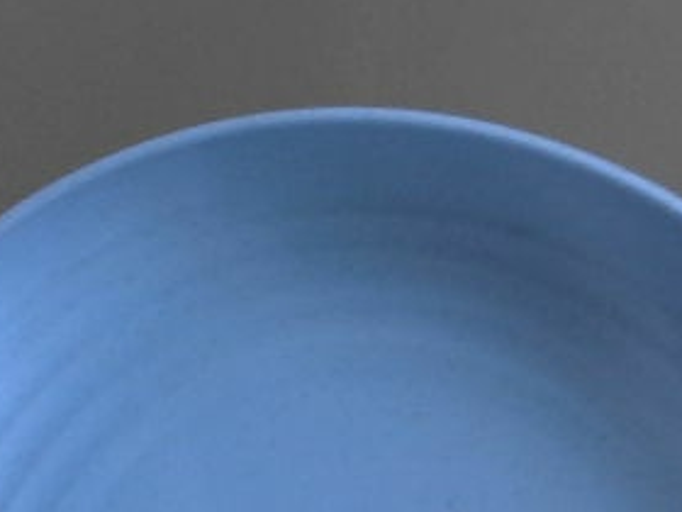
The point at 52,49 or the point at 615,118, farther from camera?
point at 52,49
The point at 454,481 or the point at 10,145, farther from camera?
point at 10,145
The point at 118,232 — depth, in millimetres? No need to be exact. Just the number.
208
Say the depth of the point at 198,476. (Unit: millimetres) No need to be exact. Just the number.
214
